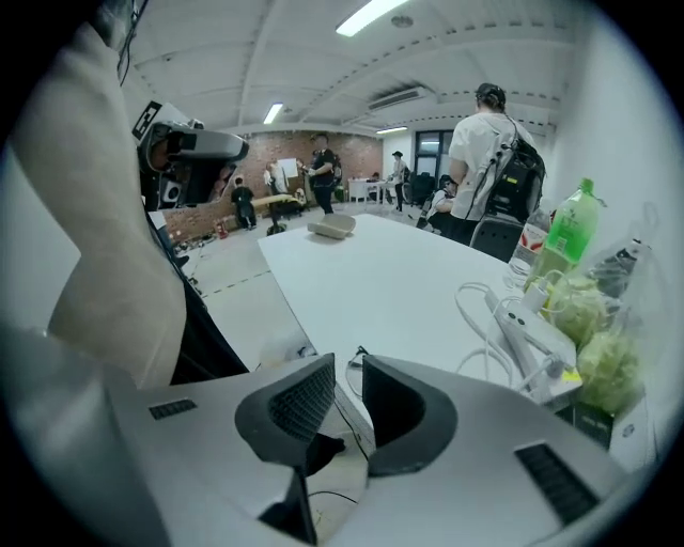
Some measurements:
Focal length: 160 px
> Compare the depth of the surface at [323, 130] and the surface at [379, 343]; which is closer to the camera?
surface at [379, 343]
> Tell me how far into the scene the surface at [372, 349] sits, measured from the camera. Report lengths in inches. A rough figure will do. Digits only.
9
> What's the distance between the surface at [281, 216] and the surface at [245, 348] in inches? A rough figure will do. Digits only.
155
